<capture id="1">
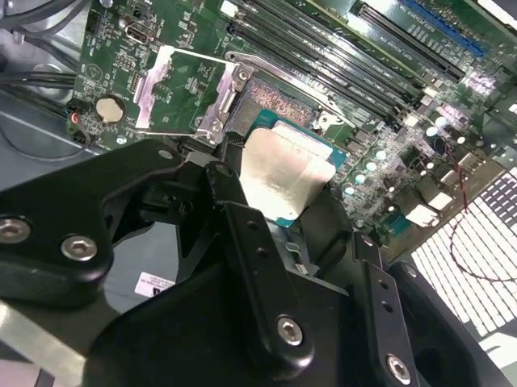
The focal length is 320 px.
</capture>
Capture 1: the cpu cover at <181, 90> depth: 24 cm.
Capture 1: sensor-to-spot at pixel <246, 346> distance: 6 cm.
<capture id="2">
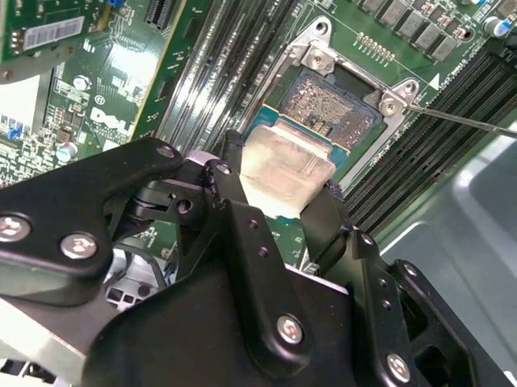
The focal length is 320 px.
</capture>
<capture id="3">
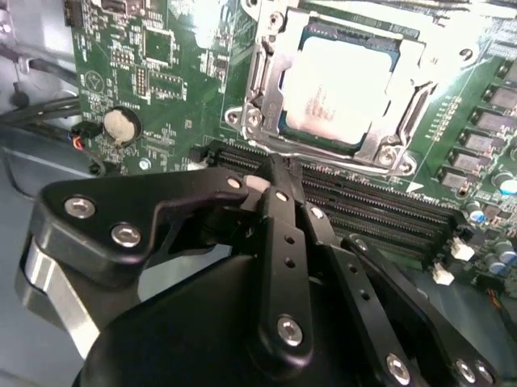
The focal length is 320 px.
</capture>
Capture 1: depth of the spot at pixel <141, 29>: 21 cm.
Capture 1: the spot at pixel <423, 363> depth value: 9 cm.
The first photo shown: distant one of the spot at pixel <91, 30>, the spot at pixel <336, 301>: The spot at pixel <91, 30>.
